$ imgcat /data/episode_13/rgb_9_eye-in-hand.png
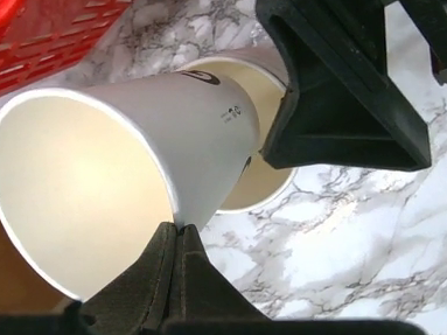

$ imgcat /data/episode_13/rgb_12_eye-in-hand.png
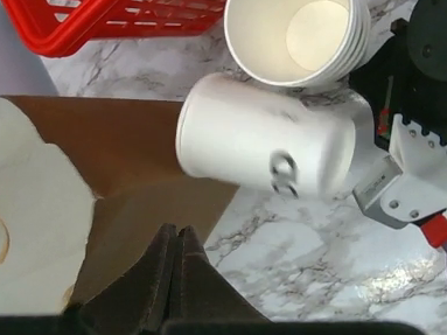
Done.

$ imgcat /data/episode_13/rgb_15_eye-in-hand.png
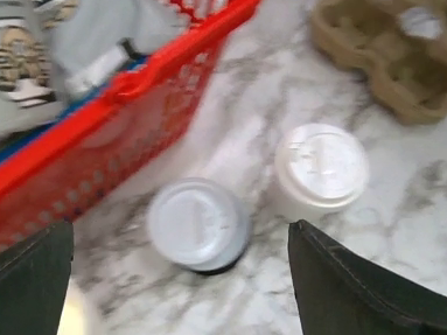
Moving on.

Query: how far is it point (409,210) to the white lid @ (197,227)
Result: About 26 cm.
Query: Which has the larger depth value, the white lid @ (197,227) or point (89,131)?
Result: The white lid @ (197,227).
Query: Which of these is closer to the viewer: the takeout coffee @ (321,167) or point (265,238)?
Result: The takeout coffee @ (321,167).
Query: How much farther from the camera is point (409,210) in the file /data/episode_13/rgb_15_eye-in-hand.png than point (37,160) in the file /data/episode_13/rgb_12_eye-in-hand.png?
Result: 28 cm.
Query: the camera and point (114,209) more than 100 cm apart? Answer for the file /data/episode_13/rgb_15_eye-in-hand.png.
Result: Nope.
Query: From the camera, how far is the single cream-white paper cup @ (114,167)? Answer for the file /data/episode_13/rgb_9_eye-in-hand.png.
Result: About 20 cm.
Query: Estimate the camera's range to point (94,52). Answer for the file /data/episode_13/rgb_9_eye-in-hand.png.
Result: About 44 cm.
